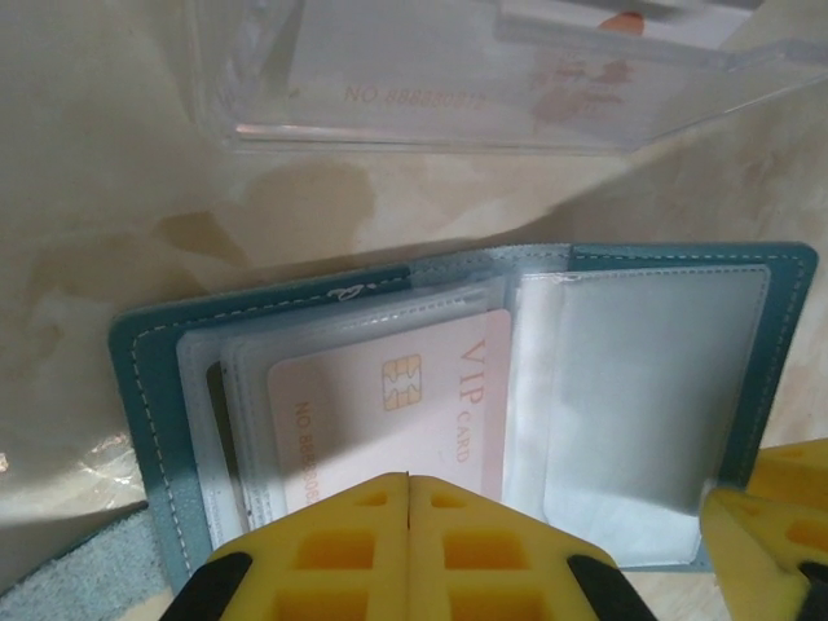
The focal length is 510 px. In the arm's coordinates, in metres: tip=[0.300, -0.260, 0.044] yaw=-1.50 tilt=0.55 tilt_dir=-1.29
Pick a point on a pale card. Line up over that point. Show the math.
Pale card: pixel (388, 65)
Where the gripper would land: (370, 455)
Offset right in the image ≈ 0.011 m
Offset up in the image ≈ 0.075 m
Image right, in the arm's axes = (cos(yaw), sin(yaw)) = (cos(-1.50), sin(-1.50)) = (0.071, -0.997)
Image up, in the arm's axes = (-sin(yaw), cos(yaw)) = (0.997, 0.071)
Move = offset right × image right + offset up × image up = 0.011 × (0.071, -0.997) + 0.075 × (0.997, 0.071) = (0.076, -0.006) m
Target = tip + move = (0.300, -0.260) + (0.076, -0.006) = (0.376, -0.266) m
Length of the move = √(0.076² + (-0.006)²) = 0.076 m
Lined up to begin with (within 0.02 m)? 0.076 ≥ 0.02, so no
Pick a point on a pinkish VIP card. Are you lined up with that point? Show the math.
Pinkish VIP card: pixel (388, 388)
Where the gripper would land: (370, 455)
Offset right in the image ≈ 0.005 m
Offset up in the image ≈ 0.015 m
Image right, in the arm's axes = (cos(yaw), sin(yaw)) = (cos(-1.50), sin(-1.50)) = (0.071, -0.997)
Image up, in the arm's axes = (-sin(yaw), cos(yaw)) = (0.997, 0.071)
Move = offset right × image right + offset up × image up = 0.005 × (0.071, -0.997) + 0.015 × (0.997, 0.071) = (0.015, -0.004) m
Target = tip + move = (0.300, -0.260) + (0.015, -0.004) = (0.315, -0.264) m
Length of the move = √(0.015² + (-0.004)²) = 0.016 m
Lined up (within 0.02 m)? 0.016 < 0.02, so yes
